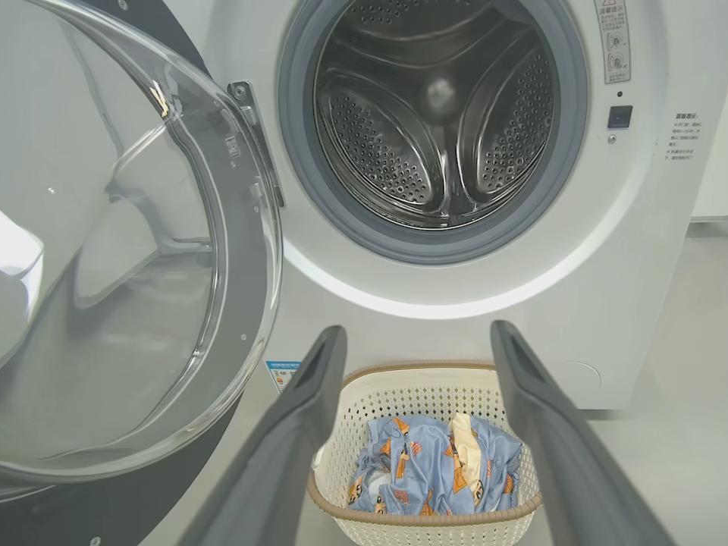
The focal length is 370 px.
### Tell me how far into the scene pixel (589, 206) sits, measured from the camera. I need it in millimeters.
407

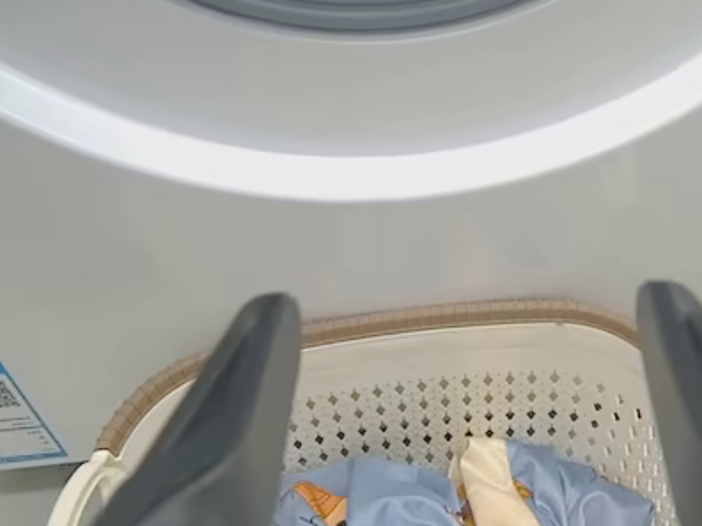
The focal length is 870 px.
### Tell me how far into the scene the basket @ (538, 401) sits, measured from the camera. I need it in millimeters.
497

